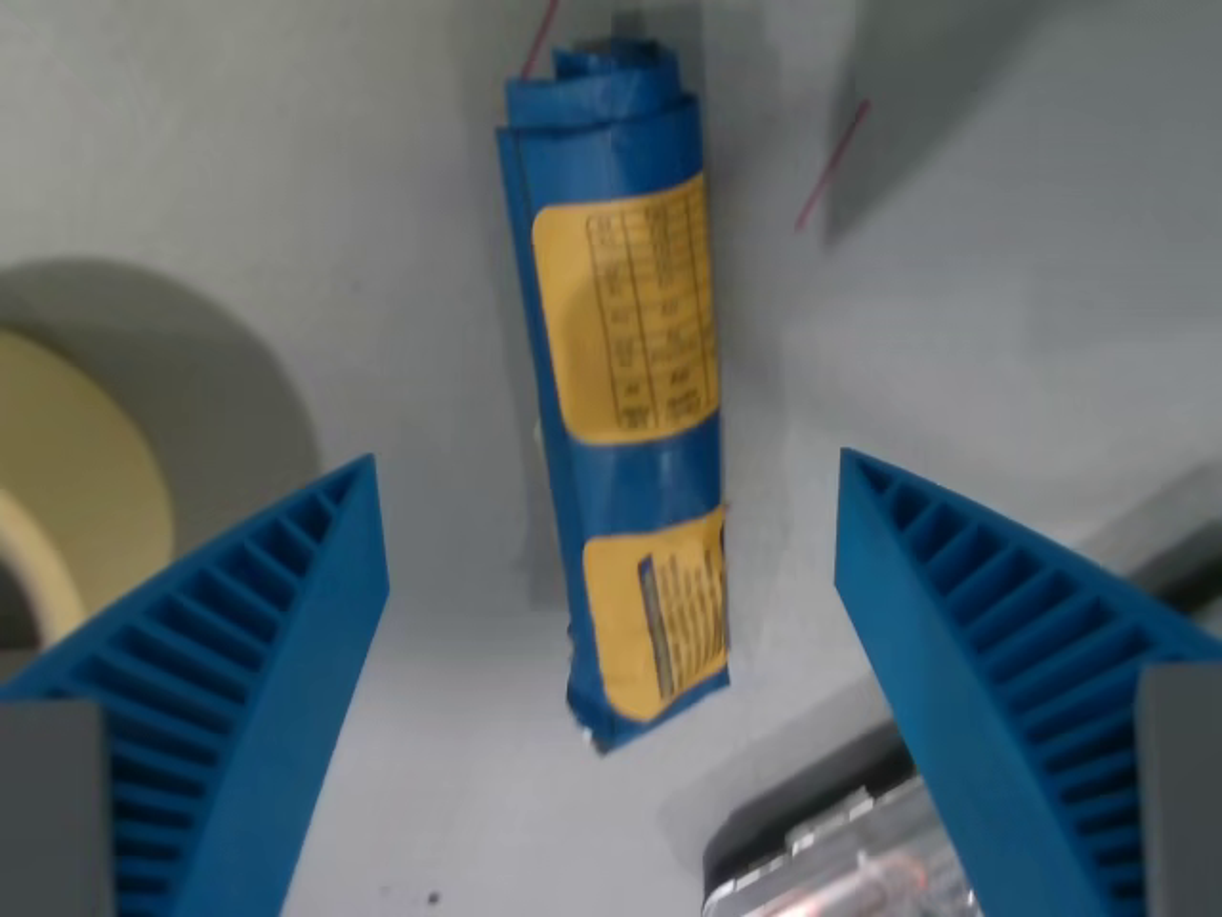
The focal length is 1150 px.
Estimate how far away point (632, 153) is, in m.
0.21
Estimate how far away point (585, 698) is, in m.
0.27
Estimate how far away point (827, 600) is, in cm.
28.5
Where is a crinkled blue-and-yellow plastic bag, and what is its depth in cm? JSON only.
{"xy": [600, 142], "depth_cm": 20.9}
